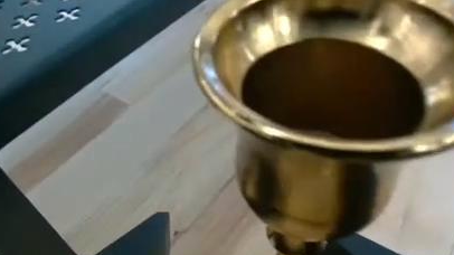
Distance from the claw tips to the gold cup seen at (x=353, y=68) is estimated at 0.059 meters.
